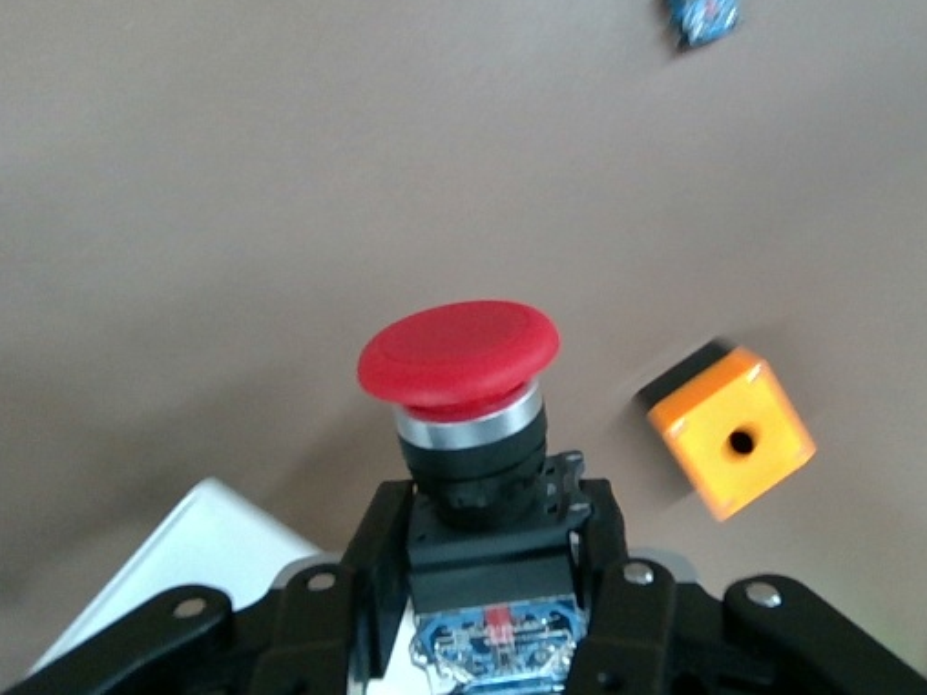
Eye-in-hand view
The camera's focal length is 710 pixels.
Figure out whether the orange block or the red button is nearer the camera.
the red button

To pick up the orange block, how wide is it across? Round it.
8 centimeters

